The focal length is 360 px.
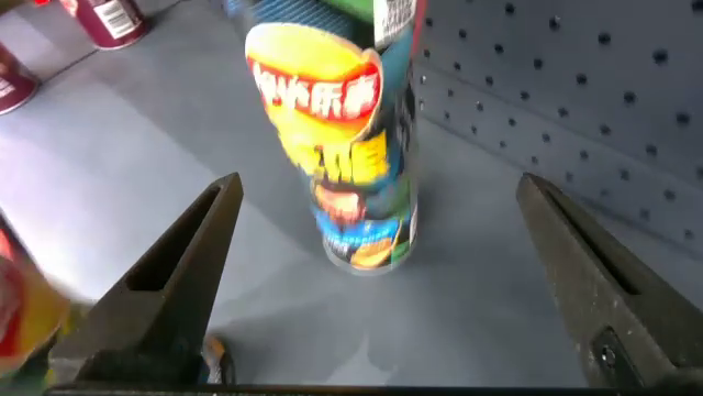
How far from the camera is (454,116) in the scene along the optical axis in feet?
0.928

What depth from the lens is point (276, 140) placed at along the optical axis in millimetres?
318

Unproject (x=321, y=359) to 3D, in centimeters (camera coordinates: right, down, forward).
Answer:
(-1.7, 9.6, 21.6)

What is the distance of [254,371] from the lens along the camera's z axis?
21.5 centimetres

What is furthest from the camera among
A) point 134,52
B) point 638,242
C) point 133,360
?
point 134,52

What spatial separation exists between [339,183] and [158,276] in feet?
0.262

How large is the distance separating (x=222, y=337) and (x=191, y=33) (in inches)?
14.00

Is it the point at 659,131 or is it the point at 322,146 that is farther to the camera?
the point at 659,131

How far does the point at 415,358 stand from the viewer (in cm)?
21.2

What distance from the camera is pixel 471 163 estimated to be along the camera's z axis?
11.05 inches

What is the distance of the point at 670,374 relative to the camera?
0.204 ft

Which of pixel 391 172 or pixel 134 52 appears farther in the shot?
pixel 134 52

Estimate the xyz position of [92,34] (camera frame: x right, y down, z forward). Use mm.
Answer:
(-277, -176, 388)

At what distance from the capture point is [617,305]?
0.247 feet

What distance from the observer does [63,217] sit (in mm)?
290

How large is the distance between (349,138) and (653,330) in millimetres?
92

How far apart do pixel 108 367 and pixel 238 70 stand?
35.9 cm

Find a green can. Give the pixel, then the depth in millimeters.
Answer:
(363, 154), 133 millimeters
